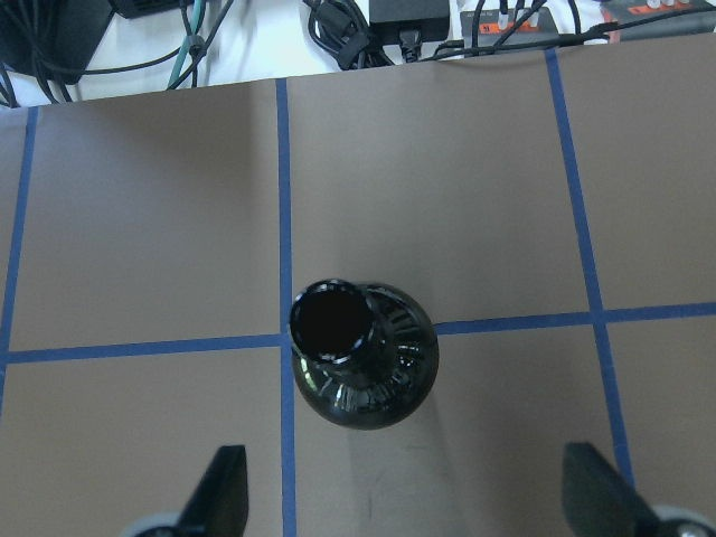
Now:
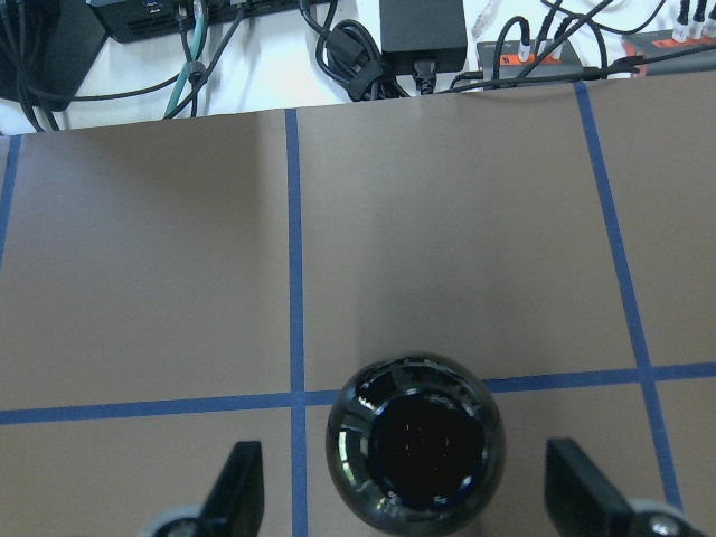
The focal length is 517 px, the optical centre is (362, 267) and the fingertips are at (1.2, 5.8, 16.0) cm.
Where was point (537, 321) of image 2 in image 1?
[501, 270]
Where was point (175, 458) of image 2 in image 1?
[180, 390]
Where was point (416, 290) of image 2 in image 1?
[392, 243]
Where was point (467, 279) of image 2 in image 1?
[438, 232]
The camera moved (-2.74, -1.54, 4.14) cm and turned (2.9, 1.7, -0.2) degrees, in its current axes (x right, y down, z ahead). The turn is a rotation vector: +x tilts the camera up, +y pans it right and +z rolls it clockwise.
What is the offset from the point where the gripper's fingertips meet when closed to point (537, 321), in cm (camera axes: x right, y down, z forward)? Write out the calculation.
Same point in image 1: (501, 270)
Lens distortion: small
Without the rotation = (501, 270) rotated by (-2.9, -1.7, 0.2) degrees = (485, 297)
Disparity in x = 485 - 537 = -52 px
Pixels from centre = 485 - 362 = 123 px
Depth = (focal length · move right - pixels from centre · move ahead) / disparity = (517 · (-2.74) - 123 · 4.14) / (-52) = (-1416.58 - 509.22) / (-52) = -1925.8 / (-52) = 37.0 cm
Right of the camera = (x - centre x) · depth / focal length = (537 - 362) · 37.0 / 517 = 12.5 cm
Down from the camera = (y - centre y) · depth / focal length = (321 - 267) · 37.0 / 517 = 3.9 cm
From the fingertips = (right, down, depth) - fingertips = (12.5, 3.9, 37.0) - (1.2, 5.8, 16.0) = (11.3, -1.9, 21.0) cm
Between the fingers? no
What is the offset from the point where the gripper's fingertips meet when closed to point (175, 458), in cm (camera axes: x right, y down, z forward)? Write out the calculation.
Same point in image 1: (180, 390)
Lens distortion: small
Without the rotation = (180, 390) rotated by (-2.9, -1.7, 0.2) degrees = (159, 419)
Disparity in y = 419 - 458 = -39 px
Pixels from centre = 419 - 267 = 152 px
Depth = (focal length · move down - pixels from centre · move ahead) / disparity = (517 · (-1.54) - 152 · 4.14) / (-39) = (-796.18 - 629.28) / (-39) = -1425.46 / (-39) = 36.6 cm
Right of the camera = (x - centre x) · depth / focal length = (175 - 362) · 36.6 / 517 = -13.2 cm
Down from the camera = (y - centre y) · depth / focal length = (458 - 267) · 36.6 / 517 = 13.5 cm
From the fingertips = (right, down, depth) - fingertips = (-13.2, 13.5, 36.6) - (1.2, 5.8, 16.0) = (-14.4, 7.7, 20.6) cm
Between the fingers? no
